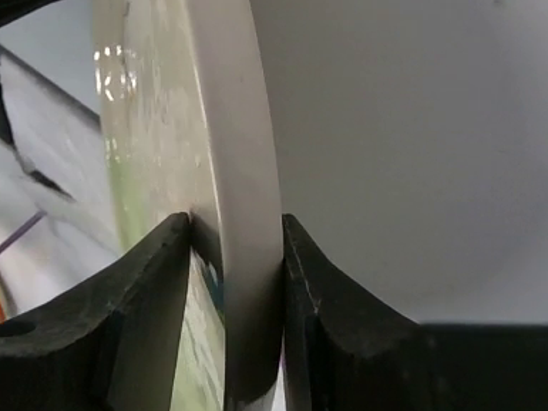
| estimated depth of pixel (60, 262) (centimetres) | 56.9 |
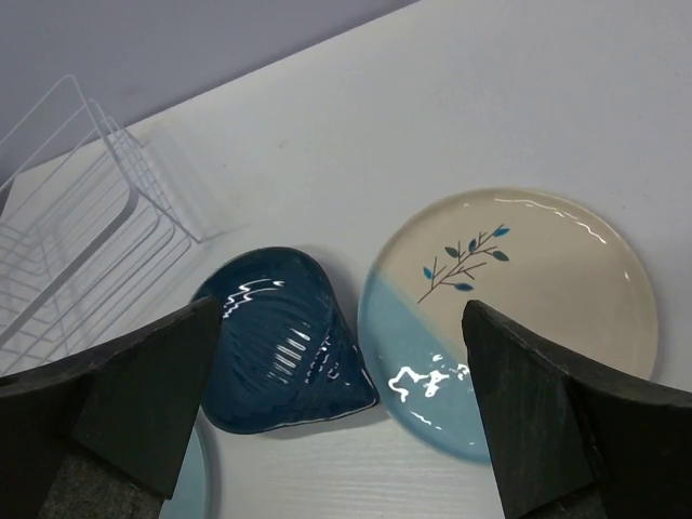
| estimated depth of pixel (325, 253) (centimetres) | 40.3 |
